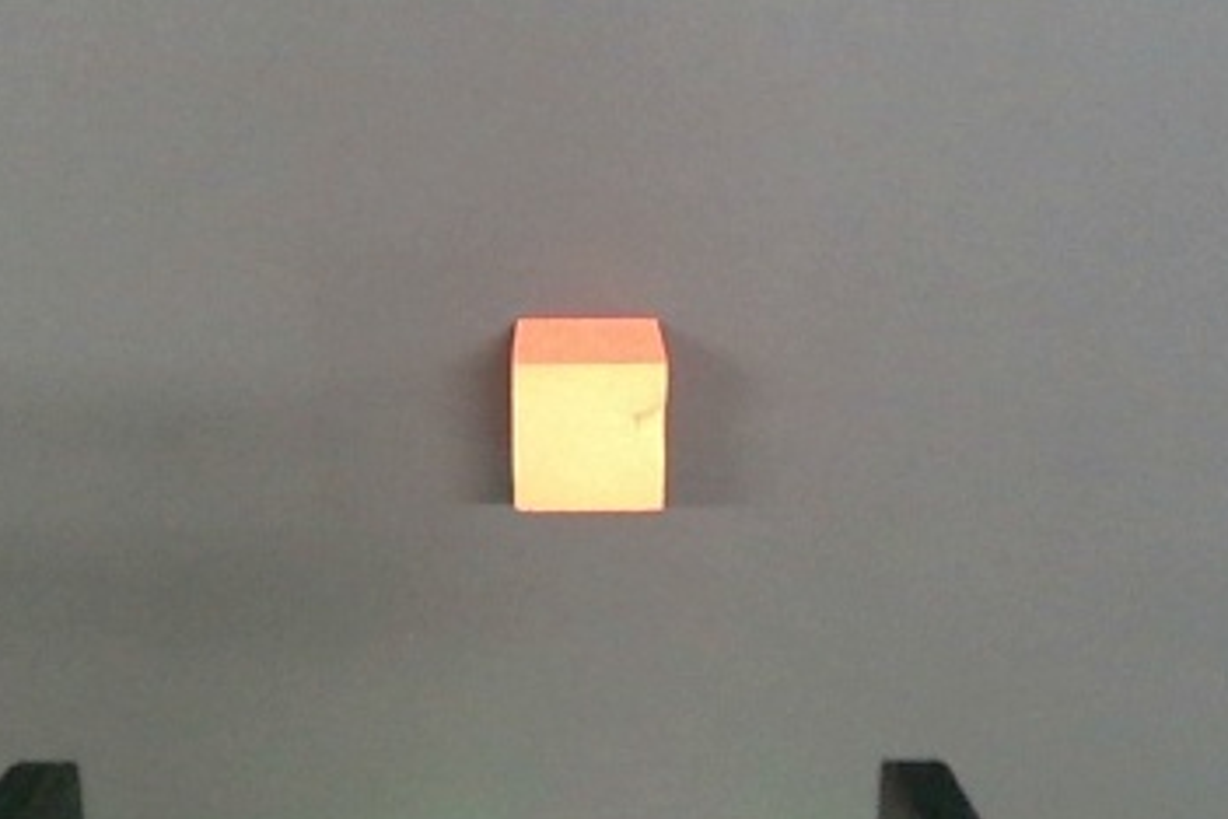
Operator: Would the orange block make it through a 3 cm-wide passage? Answer yes or no.
Robot: No
Operator: Depth estimate for the orange block, please. Answer in centimeters.
Robot: 53.1 cm
